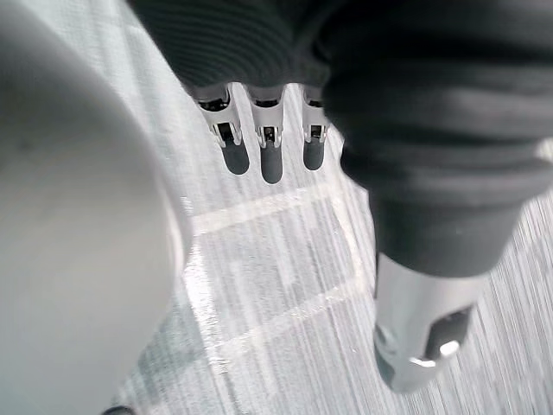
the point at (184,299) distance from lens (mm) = 504
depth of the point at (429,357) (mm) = 82
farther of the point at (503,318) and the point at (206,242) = point at (503,318)
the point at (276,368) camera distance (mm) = 570
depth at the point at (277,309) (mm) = 586
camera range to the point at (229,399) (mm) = 520
